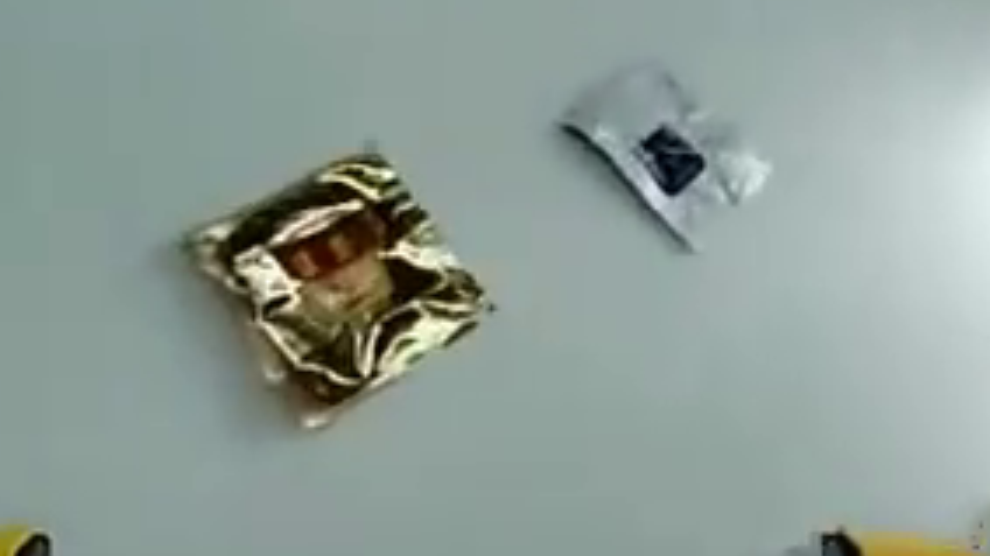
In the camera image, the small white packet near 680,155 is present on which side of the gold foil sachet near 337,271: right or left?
right
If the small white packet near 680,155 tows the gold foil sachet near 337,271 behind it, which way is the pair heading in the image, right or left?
right
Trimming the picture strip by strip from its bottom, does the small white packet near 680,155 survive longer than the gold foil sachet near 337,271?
yes
